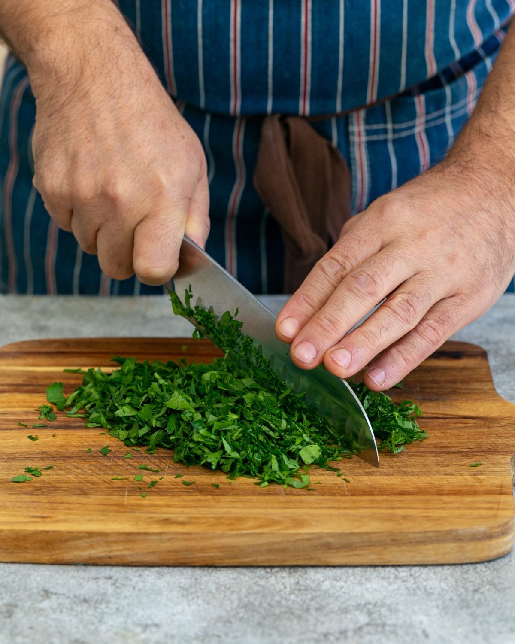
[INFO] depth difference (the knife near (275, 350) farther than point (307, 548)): 0.096 metres.
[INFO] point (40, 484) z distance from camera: 0.550 metres.
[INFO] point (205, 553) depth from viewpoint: 0.513 metres.
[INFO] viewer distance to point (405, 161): 0.780 metres.
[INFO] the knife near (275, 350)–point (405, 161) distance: 0.241 metres.
